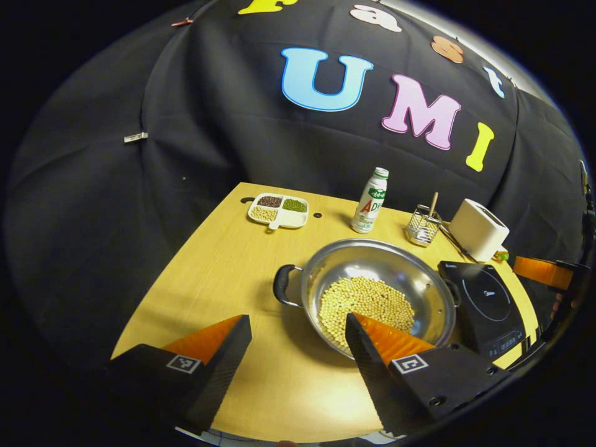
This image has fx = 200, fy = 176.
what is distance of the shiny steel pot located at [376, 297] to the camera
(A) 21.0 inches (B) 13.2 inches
B
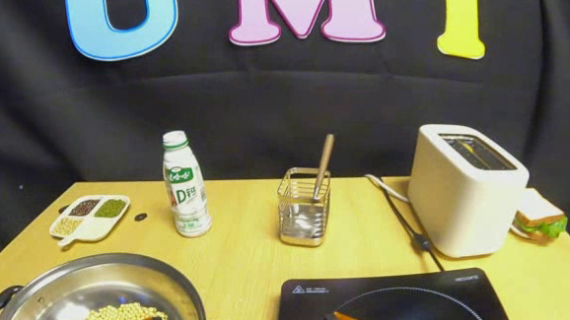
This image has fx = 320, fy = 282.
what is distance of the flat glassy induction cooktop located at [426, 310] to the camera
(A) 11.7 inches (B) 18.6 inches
A
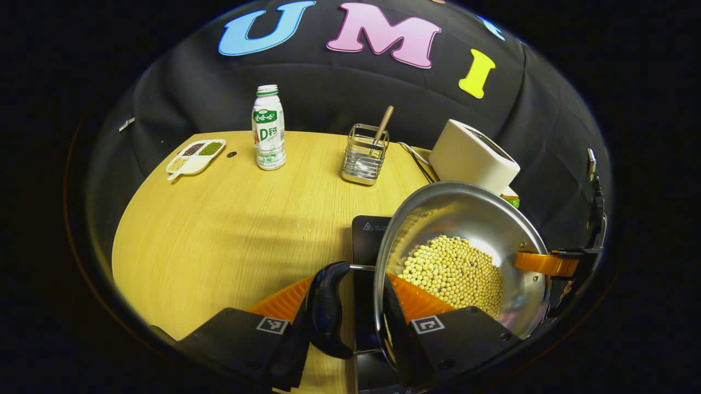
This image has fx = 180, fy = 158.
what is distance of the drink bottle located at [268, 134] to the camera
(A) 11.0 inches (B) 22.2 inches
A
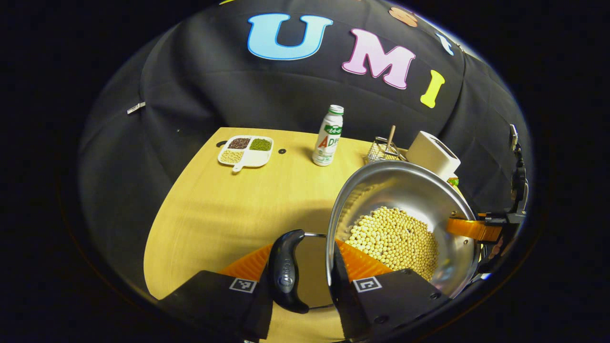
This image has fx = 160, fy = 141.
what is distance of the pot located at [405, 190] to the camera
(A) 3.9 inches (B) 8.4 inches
B
